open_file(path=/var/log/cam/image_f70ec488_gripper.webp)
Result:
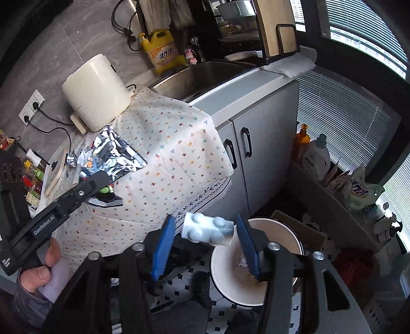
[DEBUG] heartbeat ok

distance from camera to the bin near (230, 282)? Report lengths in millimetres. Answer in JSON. {"result_mm": 397}
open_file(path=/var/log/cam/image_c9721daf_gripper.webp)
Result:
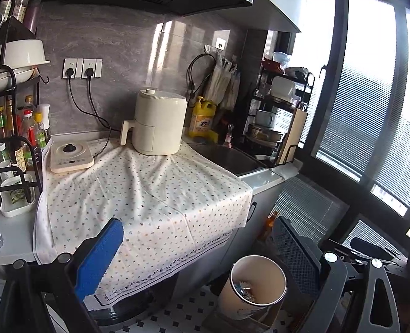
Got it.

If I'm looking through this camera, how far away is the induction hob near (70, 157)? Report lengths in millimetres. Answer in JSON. {"result_mm": 569}
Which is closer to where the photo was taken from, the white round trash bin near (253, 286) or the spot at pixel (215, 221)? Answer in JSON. {"result": "spot at pixel (215, 221)"}
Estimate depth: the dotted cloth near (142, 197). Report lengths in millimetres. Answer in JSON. {"result_mm": 535}
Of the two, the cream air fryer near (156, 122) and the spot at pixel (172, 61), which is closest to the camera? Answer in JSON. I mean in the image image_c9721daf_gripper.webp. {"result": "cream air fryer near (156, 122)"}
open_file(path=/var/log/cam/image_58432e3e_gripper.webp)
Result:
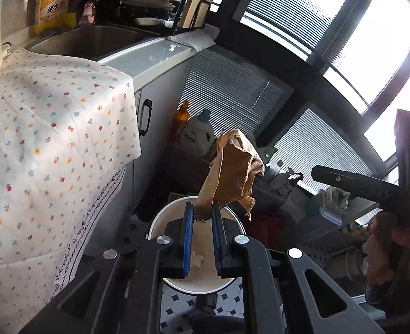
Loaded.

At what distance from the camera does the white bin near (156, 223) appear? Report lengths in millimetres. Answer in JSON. {"result_mm": 359}
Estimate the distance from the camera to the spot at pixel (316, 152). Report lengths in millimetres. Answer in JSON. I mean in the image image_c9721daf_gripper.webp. {"result_mm": 964}
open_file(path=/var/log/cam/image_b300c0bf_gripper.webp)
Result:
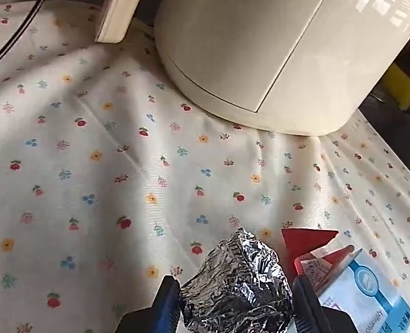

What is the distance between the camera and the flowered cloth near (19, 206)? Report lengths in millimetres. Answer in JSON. {"result_mm": 160}
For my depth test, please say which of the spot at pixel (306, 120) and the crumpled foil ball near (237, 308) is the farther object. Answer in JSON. {"result": "spot at pixel (306, 120)"}
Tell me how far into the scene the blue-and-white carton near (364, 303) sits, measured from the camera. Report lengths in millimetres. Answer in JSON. {"result_mm": 167}
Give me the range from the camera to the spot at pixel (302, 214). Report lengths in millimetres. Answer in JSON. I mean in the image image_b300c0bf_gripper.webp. {"result_mm": 229}
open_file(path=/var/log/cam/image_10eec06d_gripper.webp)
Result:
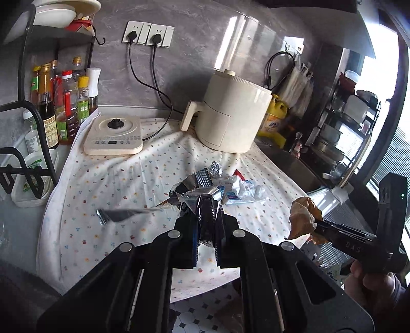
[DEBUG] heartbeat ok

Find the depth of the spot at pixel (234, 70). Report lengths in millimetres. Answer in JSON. {"result_mm": 595}
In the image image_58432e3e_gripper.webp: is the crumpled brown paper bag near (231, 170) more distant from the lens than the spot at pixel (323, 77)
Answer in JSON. {"result": false}
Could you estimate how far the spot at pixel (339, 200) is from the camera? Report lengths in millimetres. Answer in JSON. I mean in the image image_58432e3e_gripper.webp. {"result_mm": 785}
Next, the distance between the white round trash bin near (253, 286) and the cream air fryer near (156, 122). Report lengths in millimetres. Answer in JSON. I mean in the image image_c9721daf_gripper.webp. {"result_mm": 860}
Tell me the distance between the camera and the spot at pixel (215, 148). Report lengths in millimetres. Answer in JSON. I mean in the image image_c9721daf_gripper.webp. {"result_mm": 1097}
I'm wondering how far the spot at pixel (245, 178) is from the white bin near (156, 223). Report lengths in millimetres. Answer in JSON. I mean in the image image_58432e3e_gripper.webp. {"result_mm": 291}
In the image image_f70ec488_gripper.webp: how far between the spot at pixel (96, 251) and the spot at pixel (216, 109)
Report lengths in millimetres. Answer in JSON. {"result_mm": 484}
